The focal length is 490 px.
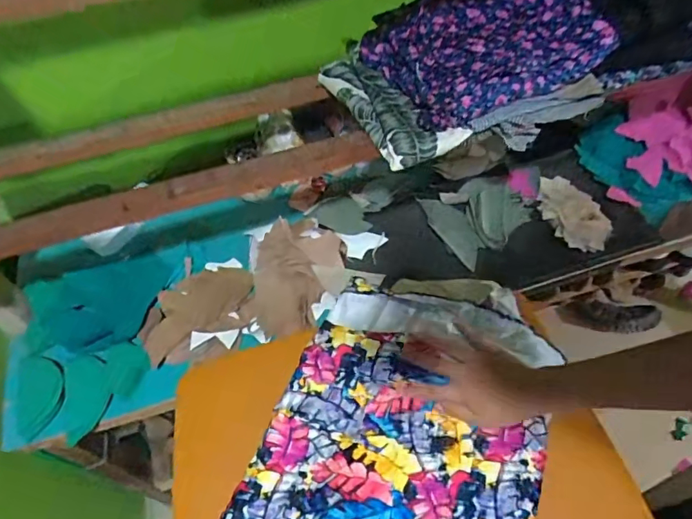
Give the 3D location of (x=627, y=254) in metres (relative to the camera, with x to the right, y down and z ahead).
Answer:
(0.464, -0.009, 0.796)

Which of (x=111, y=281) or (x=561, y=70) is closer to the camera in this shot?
(x=561, y=70)

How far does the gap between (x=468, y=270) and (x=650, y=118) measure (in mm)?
476

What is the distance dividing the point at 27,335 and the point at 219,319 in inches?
11.83

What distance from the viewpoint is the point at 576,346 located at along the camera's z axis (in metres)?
1.377

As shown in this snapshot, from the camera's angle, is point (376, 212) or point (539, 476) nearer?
point (539, 476)

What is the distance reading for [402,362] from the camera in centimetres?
57.5

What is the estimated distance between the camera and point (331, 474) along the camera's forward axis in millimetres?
503

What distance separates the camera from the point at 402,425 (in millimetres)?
546

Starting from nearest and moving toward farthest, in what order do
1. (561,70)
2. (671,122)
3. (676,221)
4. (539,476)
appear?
(539,476) < (561,70) < (676,221) < (671,122)

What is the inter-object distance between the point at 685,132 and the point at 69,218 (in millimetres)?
1023

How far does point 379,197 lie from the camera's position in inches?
35.23

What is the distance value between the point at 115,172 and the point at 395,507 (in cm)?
83.1

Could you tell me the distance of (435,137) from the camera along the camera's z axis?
0.600 meters

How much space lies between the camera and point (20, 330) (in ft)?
2.615

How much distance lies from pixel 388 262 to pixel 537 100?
34.0cm

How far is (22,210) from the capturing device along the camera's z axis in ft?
3.250

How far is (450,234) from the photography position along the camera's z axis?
0.814 m

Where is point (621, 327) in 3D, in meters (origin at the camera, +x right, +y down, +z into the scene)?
(0.772, 0.191, 1.343)

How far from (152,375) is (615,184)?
840 millimetres

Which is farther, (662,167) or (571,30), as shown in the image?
(662,167)

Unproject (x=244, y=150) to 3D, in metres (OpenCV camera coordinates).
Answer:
(-0.186, -0.200, 0.929)

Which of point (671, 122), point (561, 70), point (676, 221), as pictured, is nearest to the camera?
point (561, 70)
